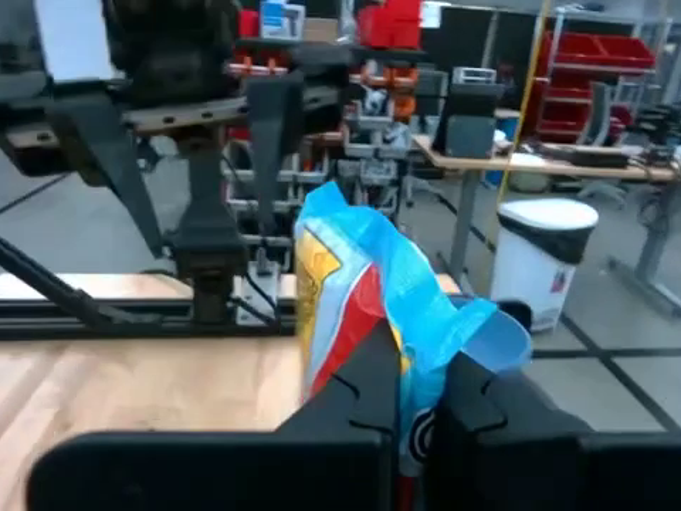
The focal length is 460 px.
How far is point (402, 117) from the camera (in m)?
2.126
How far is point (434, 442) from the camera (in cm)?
7.5
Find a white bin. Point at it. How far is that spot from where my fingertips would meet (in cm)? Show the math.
Where the fingertips would meet: pixel (396, 335), depth ≈ 10.9 cm
White bin: pixel (545, 224), depth ≈ 192.4 cm
Ahead = object depth − fingertip depth = 192.4 − 10.9 = 181.5 cm
Right of the fingertips ≈ 80.6 cm
Down from the fingertips ≈ -15.7 cm
Distance = √(ahead² + right² + down²) = √(181.5² + 80.6² + (-15.7)²) = 199.2 cm
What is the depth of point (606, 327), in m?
2.347
